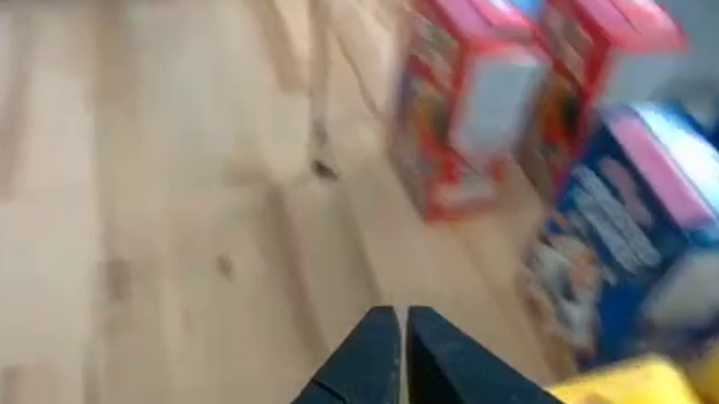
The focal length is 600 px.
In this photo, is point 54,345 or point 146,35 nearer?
point 54,345

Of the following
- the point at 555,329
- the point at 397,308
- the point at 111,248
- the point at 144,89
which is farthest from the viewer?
the point at 144,89

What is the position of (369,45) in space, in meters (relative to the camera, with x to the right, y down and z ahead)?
(0.009, -0.144, 0.562)

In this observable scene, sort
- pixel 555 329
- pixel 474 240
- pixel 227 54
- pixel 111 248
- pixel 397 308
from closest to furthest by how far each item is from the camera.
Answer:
pixel 555 329
pixel 397 308
pixel 474 240
pixel 111 248
pixel 227 54

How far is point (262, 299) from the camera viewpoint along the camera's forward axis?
1.193ft

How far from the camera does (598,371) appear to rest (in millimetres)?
265

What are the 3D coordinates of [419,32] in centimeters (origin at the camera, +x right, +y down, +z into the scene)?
(3.1, -8.8, 31.6)

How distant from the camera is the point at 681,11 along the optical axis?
2388 mm

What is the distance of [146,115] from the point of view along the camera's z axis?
1.538 ft

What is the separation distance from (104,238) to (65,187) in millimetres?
58

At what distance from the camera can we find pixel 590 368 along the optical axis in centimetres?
26.3

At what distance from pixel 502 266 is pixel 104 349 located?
230 millimetres

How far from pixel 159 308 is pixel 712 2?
2.748 meters

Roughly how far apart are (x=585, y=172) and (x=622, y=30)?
0.266ft

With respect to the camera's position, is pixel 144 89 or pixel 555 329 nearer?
pixel 555 329

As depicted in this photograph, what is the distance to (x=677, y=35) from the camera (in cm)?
29.1

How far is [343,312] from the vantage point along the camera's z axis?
0.362 meters

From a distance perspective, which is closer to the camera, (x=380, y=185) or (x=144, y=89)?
(x=380, y=185)

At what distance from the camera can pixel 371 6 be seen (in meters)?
0.609

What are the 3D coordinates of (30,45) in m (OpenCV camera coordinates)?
(-0.283, -0.134, 0.518)

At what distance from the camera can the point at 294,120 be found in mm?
481

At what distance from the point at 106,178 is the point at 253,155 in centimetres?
10.4

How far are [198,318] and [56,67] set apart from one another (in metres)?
0.281
